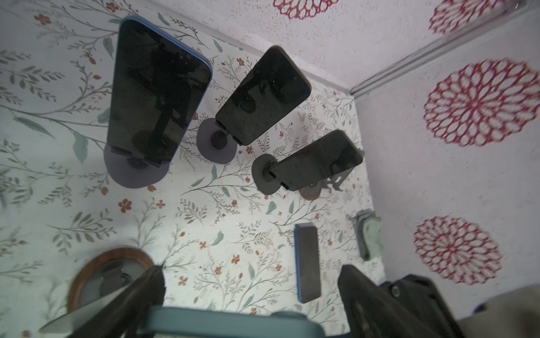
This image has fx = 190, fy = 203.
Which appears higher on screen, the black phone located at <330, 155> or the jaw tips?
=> the black phone located at <330, 155>
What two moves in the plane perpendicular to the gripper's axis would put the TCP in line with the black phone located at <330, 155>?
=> right 11.7 cm, down 3.2 cm
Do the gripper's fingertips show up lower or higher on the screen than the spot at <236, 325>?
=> higher
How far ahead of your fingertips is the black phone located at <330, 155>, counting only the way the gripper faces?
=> 21.3 cm
